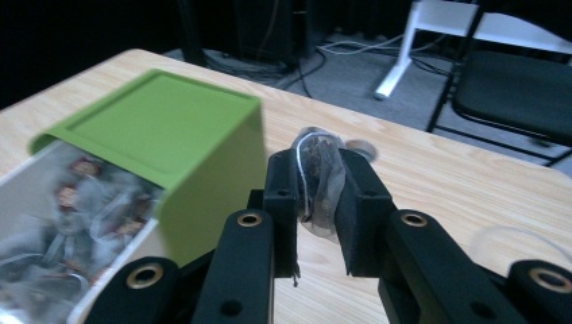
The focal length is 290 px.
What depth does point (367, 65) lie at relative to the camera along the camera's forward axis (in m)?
1.790

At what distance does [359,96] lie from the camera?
1.557 m

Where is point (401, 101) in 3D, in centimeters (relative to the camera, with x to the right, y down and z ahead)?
(59.8, -30.9, 151.2)

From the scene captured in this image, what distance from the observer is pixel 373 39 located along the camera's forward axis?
2.028 m

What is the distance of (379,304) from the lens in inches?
10.21

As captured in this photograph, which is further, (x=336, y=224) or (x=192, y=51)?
(x=192, y=51)

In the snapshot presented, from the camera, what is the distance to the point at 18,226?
0.233m

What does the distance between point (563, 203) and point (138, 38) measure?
1.543 m

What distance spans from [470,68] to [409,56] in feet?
3.448

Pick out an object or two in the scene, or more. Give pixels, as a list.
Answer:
- clear wrapped packet (317, 177)

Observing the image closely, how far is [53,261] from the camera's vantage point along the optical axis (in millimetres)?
210

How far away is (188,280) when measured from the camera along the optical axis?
63 mm

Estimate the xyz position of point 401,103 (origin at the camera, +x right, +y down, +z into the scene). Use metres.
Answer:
(0.596, -0.300, 1.506)

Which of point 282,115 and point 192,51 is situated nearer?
point 282,115

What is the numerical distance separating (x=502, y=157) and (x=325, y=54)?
167.6 centimetres

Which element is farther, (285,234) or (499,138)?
(499,138)

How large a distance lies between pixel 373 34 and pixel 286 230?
2205 mm

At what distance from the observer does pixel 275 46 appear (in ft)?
5.174
